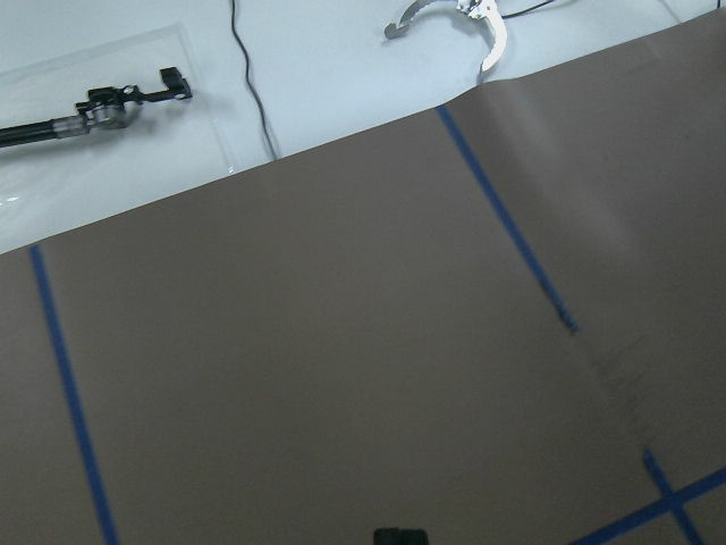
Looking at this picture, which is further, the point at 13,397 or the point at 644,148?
the point at 644,148

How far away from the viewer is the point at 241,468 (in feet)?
1.226

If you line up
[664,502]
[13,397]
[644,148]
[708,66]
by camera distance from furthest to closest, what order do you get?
1. [708,66]
2. [644,148]
3. [13,397]
4. [664,502]

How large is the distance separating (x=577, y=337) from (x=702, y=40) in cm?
33.9

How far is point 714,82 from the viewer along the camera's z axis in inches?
19.41

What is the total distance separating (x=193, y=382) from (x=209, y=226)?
12.6 centimetres

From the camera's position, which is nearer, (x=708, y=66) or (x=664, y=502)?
(x=664, y=502)

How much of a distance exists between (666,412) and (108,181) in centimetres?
52.4

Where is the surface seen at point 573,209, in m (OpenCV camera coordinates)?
(0.176, -0.056, 0.444)

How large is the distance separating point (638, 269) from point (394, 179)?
0.692 feet

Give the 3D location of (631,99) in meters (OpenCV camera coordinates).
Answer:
(0.246, -0.162, 0.484)

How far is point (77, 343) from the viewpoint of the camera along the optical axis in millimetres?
403

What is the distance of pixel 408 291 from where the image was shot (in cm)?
41.8

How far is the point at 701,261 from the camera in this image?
1.400ft

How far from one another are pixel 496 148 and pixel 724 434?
285 millimetres

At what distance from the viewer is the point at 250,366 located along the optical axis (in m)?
0.397

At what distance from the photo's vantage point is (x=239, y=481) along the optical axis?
371mm

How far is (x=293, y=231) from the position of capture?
0.433 metres

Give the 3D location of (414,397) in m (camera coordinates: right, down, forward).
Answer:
(0.038, 0.091, 0.391)

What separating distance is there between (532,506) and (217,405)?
0.771 ft

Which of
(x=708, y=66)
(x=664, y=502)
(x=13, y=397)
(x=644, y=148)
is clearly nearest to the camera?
(x=664, y=502)

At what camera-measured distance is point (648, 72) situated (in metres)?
0.496
